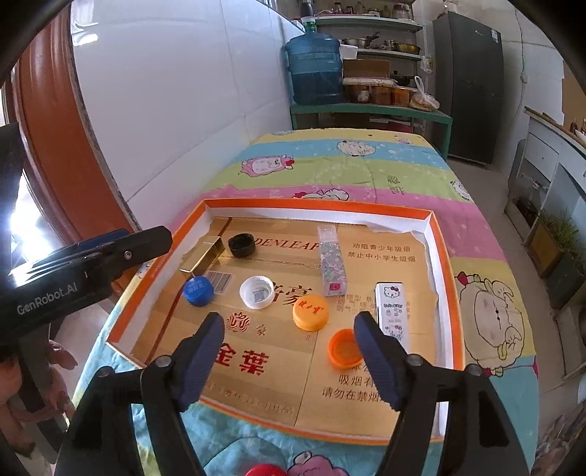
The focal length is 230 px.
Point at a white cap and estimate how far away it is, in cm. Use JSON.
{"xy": [257, 292], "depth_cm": 20.1}
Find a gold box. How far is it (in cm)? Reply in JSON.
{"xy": [205, 256], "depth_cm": 23.5}
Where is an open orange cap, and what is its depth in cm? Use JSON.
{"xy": [342, 352], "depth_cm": 15.6}
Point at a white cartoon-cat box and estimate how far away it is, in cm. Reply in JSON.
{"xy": [392, 309], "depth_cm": 16.7}
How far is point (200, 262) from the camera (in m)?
0.229
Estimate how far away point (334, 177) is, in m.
0.358
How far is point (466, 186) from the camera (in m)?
1.227
